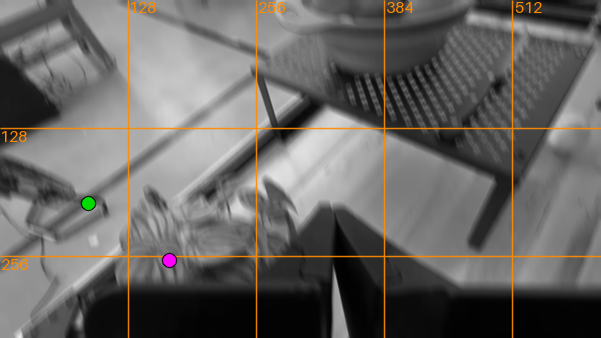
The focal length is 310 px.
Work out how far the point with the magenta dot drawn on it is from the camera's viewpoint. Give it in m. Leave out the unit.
0.23
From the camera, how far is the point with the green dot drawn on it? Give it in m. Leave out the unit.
1.64
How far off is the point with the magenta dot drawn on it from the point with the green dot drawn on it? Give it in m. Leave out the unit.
1.77
